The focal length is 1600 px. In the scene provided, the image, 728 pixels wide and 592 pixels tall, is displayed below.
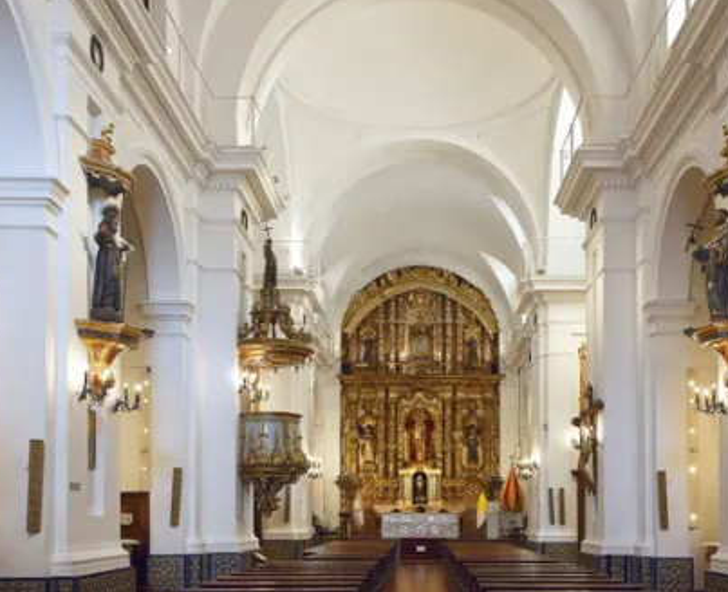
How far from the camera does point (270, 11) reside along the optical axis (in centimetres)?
1949

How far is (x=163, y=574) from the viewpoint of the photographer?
60.5 feet

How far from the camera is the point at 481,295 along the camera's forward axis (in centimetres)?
4460

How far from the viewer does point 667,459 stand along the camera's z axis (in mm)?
17921

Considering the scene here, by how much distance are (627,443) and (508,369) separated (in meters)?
23.2

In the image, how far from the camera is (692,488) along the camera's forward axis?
59.6 ft

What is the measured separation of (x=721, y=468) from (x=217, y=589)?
4489mm

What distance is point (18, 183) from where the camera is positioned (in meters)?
12.0

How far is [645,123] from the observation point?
58.1ft

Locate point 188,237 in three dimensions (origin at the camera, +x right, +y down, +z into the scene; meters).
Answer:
(-2.08, -0.71, 19.13)

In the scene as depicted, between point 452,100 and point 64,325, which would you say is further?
point 452,100

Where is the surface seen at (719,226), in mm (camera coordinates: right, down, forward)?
(3061, -597, 13646)

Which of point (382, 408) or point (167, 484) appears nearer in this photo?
point (167, 484)

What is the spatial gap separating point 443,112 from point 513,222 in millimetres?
3456

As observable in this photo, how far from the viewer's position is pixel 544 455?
26697 millimetres

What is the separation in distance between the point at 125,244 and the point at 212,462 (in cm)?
673

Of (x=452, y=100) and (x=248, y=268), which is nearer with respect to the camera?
(x=248, y=268)

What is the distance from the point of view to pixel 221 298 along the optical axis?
65.6 ft

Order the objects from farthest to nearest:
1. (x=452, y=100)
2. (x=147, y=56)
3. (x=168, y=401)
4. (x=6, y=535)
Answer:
(x=452, y=100) → (x=168, y=401) → (x=147, y=56) → (x=6, y=535)

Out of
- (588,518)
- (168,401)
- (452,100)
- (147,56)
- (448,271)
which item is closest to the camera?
(147,56)

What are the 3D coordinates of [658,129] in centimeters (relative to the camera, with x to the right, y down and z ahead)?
(322, -183, 1733)

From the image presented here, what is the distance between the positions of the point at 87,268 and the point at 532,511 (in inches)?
856

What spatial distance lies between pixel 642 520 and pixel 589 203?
444 cm
